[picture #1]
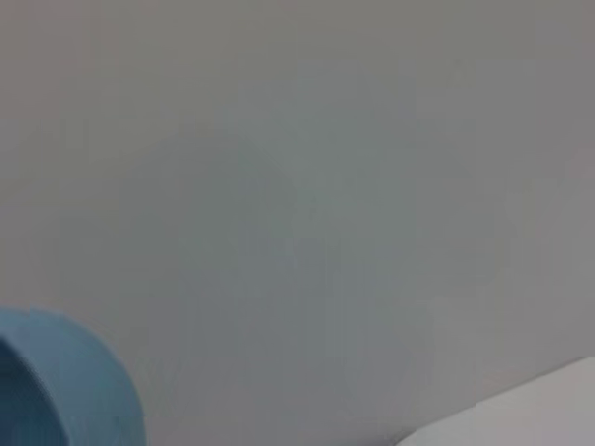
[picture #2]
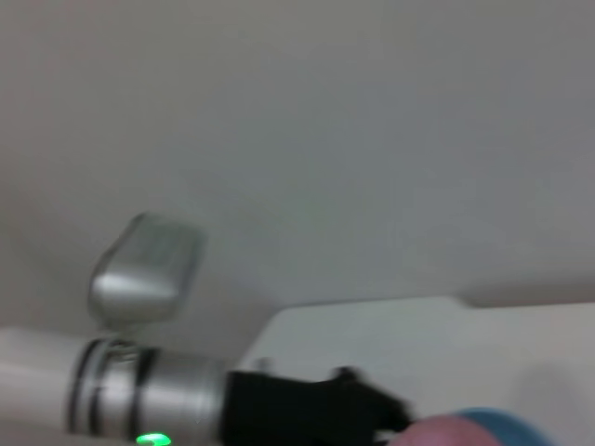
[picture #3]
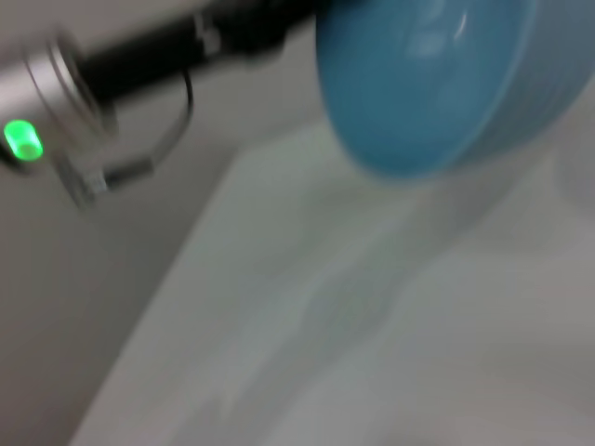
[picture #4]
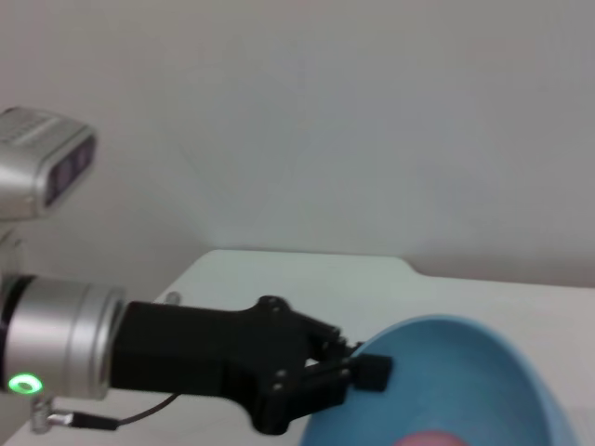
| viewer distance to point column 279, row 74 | 55.1 centimeters. |
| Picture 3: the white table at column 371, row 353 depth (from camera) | 37.1 centimeters. |
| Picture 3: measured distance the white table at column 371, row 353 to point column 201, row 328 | 23.4 centimeters. |
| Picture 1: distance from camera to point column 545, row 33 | 40.8 centimeters. |
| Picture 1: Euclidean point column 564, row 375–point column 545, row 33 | 27.4 centimeters. |
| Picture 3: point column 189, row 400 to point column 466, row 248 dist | 28.5 centimeters. |
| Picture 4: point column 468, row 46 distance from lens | 46.0 centimeters. |
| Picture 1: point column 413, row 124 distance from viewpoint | 43.7 centimeters. |
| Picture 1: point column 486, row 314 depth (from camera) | 46.9 centimeters. |
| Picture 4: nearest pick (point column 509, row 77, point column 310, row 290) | Point column 509, row 77. |
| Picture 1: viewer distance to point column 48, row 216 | 50.3 centimeters. |
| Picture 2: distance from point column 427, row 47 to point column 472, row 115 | 6.8 centimeters. |
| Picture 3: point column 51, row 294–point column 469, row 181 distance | 68.3 centimeters. |
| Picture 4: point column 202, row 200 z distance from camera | 71.9 centimeters. |
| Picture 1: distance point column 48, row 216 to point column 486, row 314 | 38.8 centimeters. |
